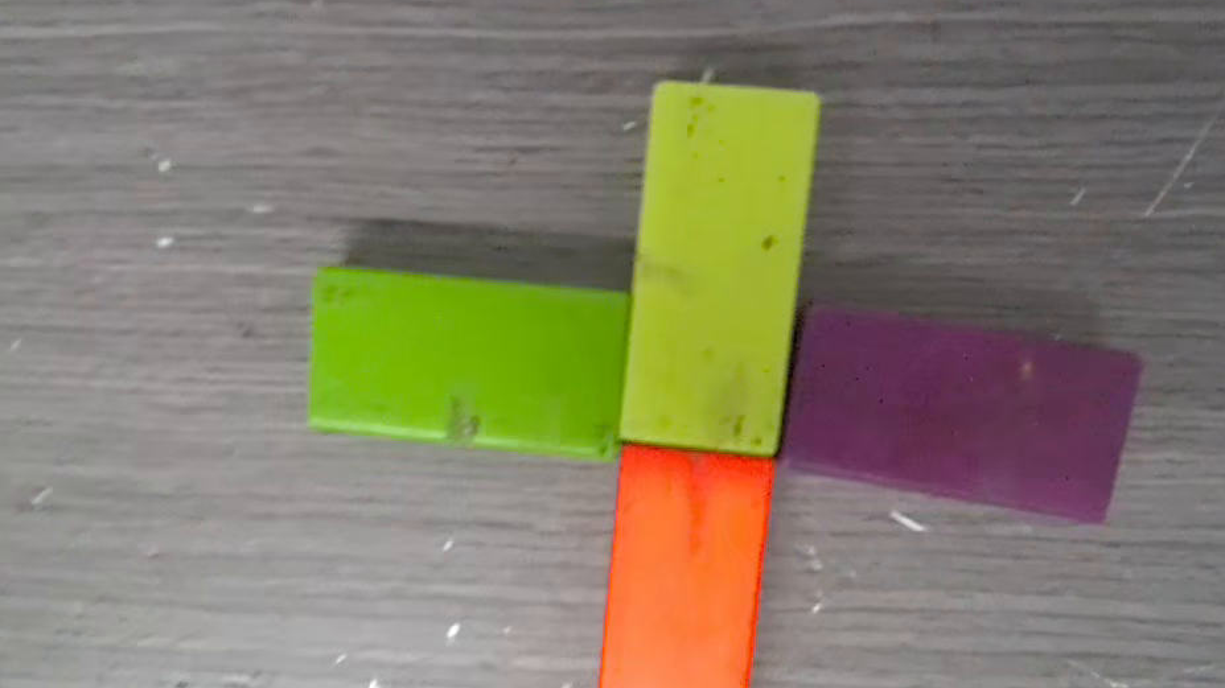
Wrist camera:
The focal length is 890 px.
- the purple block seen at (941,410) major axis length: 5.8 cm
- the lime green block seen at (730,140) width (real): 2.8 cm
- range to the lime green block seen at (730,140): 15.5 cm
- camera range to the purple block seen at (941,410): 15.8 cm
